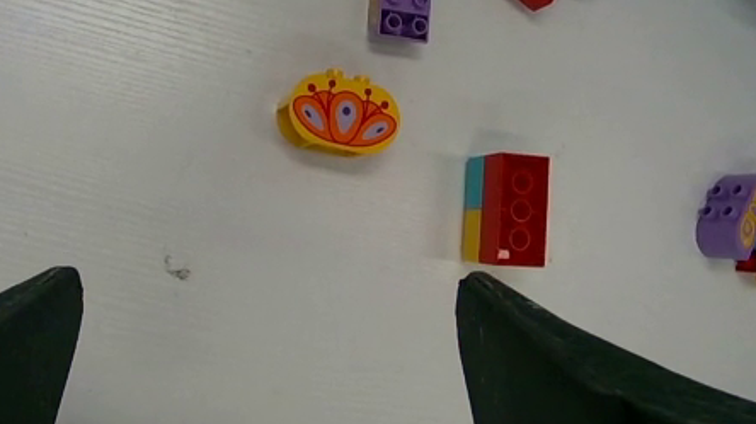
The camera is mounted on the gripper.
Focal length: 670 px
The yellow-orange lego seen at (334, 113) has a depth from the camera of 35.5 cm.
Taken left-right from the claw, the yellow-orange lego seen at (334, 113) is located 3.0 cm to the right.
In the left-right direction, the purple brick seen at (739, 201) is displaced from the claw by 29.7 cm to the right.
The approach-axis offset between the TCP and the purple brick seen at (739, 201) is 19.3 cm.
